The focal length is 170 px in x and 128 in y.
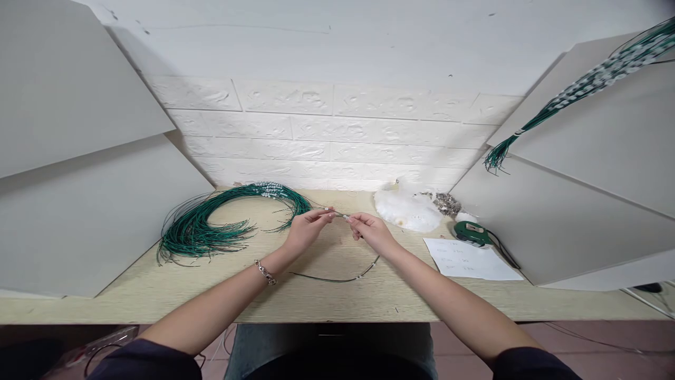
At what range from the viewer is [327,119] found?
1.254ft

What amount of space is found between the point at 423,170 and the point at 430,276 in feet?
1.232

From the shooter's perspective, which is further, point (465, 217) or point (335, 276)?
point (465, 217)

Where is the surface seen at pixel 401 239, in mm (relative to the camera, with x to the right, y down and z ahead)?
(154, 152, 392)

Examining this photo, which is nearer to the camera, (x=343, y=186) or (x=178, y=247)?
(x=178, y=247)

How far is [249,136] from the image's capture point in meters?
0.412

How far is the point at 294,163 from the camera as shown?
1.566 ft

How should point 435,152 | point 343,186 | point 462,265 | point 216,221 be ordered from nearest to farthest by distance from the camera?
point 462,265, point 216,221, point 435,152, point 343,186

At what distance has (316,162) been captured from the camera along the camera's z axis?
475mm

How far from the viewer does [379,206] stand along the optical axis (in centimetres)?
45.7

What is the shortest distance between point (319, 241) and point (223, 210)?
279mm

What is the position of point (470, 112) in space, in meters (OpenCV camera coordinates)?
(0.299, -0.228, 0.370)

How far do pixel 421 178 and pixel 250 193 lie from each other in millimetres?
518

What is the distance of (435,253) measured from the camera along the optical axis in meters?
0.363

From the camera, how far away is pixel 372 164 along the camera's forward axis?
0.486 metres

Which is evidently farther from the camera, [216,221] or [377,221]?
[216,221]

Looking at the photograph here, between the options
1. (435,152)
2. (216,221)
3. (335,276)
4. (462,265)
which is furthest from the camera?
(435,152)

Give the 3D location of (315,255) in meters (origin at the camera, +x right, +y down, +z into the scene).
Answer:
(-0.041, 0.175, 0.340)

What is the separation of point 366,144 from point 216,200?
0.447 meters

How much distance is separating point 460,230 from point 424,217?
0.282ft

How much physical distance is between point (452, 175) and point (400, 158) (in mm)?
200

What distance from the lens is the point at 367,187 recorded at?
0.553 m

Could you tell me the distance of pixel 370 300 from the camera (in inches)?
10.91
